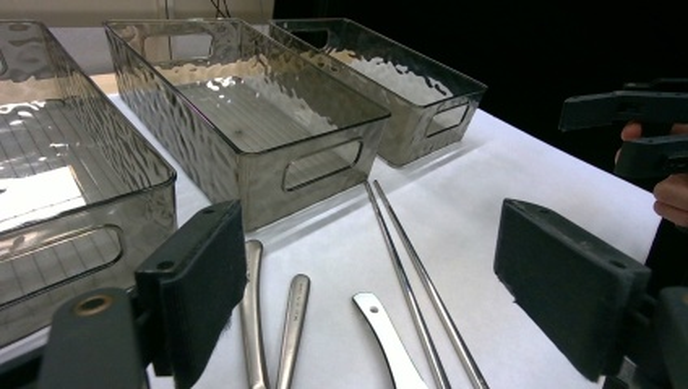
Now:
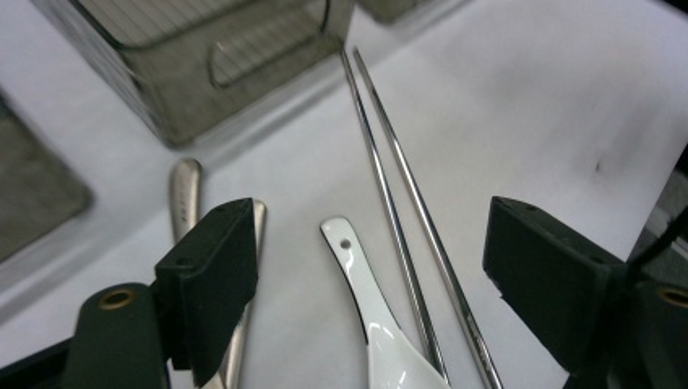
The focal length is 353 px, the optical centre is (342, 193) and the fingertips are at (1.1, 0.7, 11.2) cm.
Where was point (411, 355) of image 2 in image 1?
out of view
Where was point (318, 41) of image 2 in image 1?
[351, 173]
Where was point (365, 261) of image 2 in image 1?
[390, 323]
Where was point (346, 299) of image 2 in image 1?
[375, 354]
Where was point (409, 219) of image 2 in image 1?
[424, 300]
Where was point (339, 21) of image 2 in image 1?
[366, 161]
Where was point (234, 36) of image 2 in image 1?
[299, 162]
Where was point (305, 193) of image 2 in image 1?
[340, 273]
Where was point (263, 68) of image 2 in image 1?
[315, 183]
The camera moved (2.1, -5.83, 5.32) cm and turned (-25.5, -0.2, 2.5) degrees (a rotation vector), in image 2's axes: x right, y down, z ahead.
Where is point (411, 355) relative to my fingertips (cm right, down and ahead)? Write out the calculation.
Match in image 1: out of view, so can't triangulate
Depth by eye ≈ 17.4 cm
Right of the camera = (x − centre x) × depth ÷ focal length = (411 − 342) × 17.4 ÷ 353 = 3.4 cm
Down from the camera = (y − centre y) × depth ÷ focal length = (355 − 193) × 17.4 ÷ 353 = 8.0 cm
Offset = (right, down, depth) − fingertips = (3.4, 8.0, 17.4) − (1.1, 0.7, 11.2) = (2.3, 7.3, 6.2) cm
Would the fingertips close on that exact spot? no
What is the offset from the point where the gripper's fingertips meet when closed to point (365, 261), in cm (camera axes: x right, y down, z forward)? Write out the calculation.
Match in image 1: (390, 323)
Lens distortion: small
With the camera's turn undone = (390, 323) rotated by (25.5, 0.2, -2.5) degrees = (390, 158)
Parallax in y = 158 − 261 = -103 px
Pixels from centre = 158 − 193 = -35 px
Depth = (focal length × move down − pixels from centre × move ahead) ÷ parallax = (353 × (-5.83) − (-35) × 5.32) ÷ (-103) = (-2057.99 − (-186.2)) ÷ (-103) = -1871.79 ÷ (-103) = 18.2 cm
Right of the camera = (x − centre x) × depth ÷ focal length = (365 − 342) × 18.2 ÷ 353 = 1.2 cm
Down from the camera = (y − centre y) × depth ÷ focal length = (261 − 193) × 18.2 ÷ 353 = 3.5 cm
Offset = (right, down, depth) − fingertips = (1.2, 3.5, 18.2) − (1.1, 0.7, 11.2) = (0.1, 2.8, 7.0) cm
Would the fingertips close on that exact spot? no
